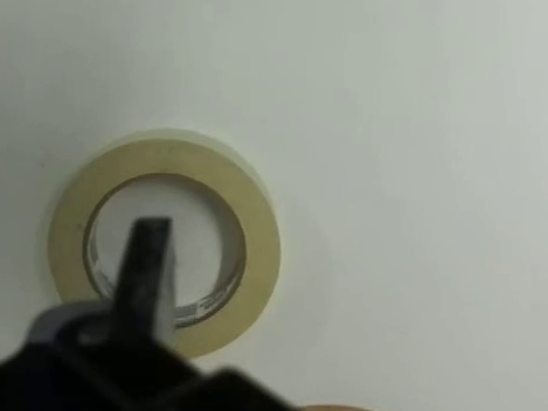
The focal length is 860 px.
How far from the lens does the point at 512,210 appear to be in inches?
17.60

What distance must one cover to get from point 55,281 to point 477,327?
0.22m

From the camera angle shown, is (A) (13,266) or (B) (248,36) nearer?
(B) (248,36)

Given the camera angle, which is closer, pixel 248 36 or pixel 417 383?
pixel 248 36

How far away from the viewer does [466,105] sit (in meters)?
0.43

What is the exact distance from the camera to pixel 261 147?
43.8 centimetres

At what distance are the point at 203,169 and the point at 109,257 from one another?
7.4 cm

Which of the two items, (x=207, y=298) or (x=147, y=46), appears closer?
(x=147, y=46)

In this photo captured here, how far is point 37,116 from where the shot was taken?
17.04 inches

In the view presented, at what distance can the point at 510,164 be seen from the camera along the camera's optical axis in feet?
1.44

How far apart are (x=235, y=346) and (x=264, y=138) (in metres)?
0.12

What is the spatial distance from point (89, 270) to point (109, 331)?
1.106 feet

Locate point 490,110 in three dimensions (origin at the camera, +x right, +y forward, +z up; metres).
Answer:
(0.108, 0.433, 0.048)

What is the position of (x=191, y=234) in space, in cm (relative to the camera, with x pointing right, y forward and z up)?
(-4.4, 44.9, -1.5)

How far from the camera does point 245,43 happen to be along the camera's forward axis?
0.42 meters

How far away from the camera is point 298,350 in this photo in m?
0.47

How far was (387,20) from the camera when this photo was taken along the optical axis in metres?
0.42

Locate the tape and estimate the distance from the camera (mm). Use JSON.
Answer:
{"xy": [262, 239], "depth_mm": 438}
